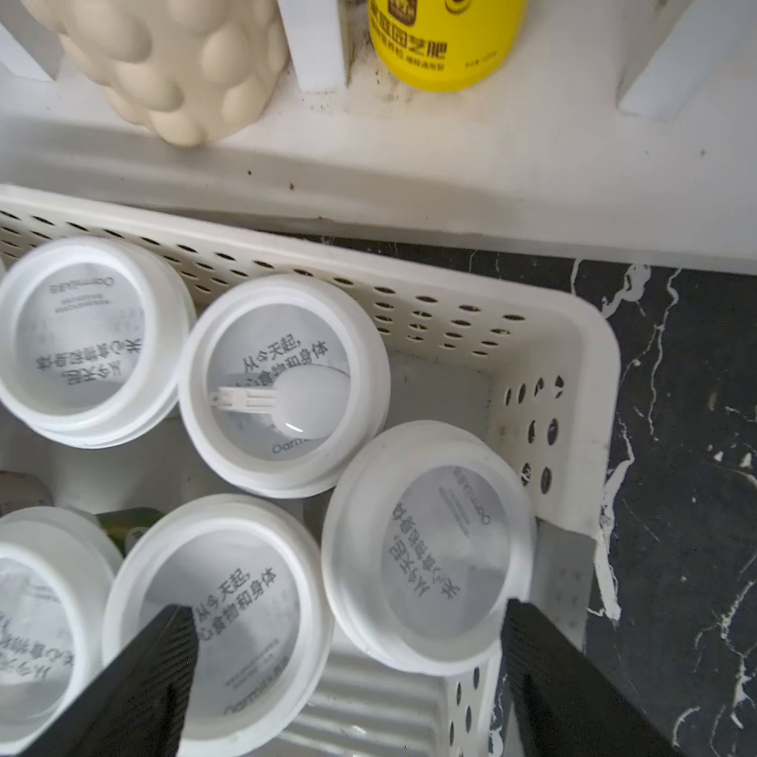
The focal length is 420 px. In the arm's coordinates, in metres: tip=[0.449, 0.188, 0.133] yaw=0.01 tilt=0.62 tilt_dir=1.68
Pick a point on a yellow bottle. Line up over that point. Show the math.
Yellow bottle: pixel (443, 46)
Where the gripper would land: (359, 586)
Gap right in the picture ≈ 0.032 m
Gap up in the picture ≈ 0.193 m
Picture right, in the arm's axes = (cos(yaw), sin(yaw)) = (cos(0.01), sin(0.01)) = (1.000, 0.010)
Picture up, in the arm's axes = (-sin(yaw), cos(yaw)) = (-0.010, 1.000)
Move = gap right * picture right + gap up * picture up = 0.032 * (1.000, 0.010) + 0.193 * (-0.010, 1.000) = (0.030, 0.193) m
Goal = tip + move = (0.449, 0.188) + (0.030, 0.193) = (0.479, 0.381) m
Distance to move = sqrt(0.030^2 + 0.193^2) = 0.195 m
Already lined up (within 0.02 m)? 0.195 >= 0.02, so no
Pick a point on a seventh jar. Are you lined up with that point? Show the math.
Seventh jar: pixel (427, 554)
Where the gripper would land: (359, 586)
Gap right in the picture ≈ 0.020 m
Gap up in the picture ≈ 0.007 m
Picture right, in the arm's axes = (cos(yaw), sin(yaw)) = (cos(0.01), sin(0.01)) = (1.000, 0.010)
Picture up, in the arm's axes = (-sin(yaw), cos(yaw)) = (-0.010, 1.000)
Move = gap right * picture right + gap up * picture up = 0.020 * (1.000, 0.010) + 0.007 * (-0.010, 1.000) = (0.020, 0.007) m
Goal = tip + move = (0.449, 0.188) + (0.020, 0.007) = (0.469, 0.195) m
Distance to move = sqrt(0.020^2 + 0.007^2) = 0.021 m
Lined up (within 0.02 m)? 0.021 >= 0.02, so no
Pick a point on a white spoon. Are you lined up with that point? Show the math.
White spoon: pixel (288, 399)
Where the gripper would land: (359, 586)
Gap right in the picture ≈ -0.025 m
Gap up in the picture ≈ 0.052 m
Picture right, in the arm's axes = (cos(yaw), sin(yaw)) = (cos(0.01), sin(0.01)) = (1.000, 0.010)
Picture up, in the arm's axes = (-sin(yaw), cos(yaw)) = (-0.010, 1.000)
Move = gap right * picture right + gap up * picture up = -0.025 * (1.000, 0.010) + 0.052 * (-0.010, 1.000) = (-0.026, 0.052) m
Goal = tip + move = (0.449, 0.188) + (-0.026, 0.052) = (0.423, 0.240) m
Distance to move = sqrt((-0.026)^2 + 0.052^2) = 0.058 m
Lined up (within 0.02 m)? 0.058 >= 0.02, so no
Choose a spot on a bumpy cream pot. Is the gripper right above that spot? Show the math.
Bumpy cream pot: pixel (181, 72)
Where the gripper would land: (359, 586)
Gap right in the picture ≈ -0.075 m
Gap up in the picture ≈ 0.179 m
Picture right, in the arm's axes = (cos(yaw), sin(yaw)) = (cos(0.01), sin(0.01)) = (1.000, 0.010)
Picture up, in the arm's axes = (-sin(yaw), cos(yaw)) = (-0.010, 1.000)
Move = gap right * picture right + gap up * picture up = -0.075 * (1.000, 0.010) + 0.179 * (-0.010, 1.000) = (-0.077, 0.178) m
Goal = tip + move = (0.449, 0.188) + (-0.077, 0.178) = (0.372, 0.366) m
Distance to move = sqrt((-0.077)^2 + 0.178^2) = 0.194 m
Lined up (within 0.02 m)? 0.194 >= 0.02, so no
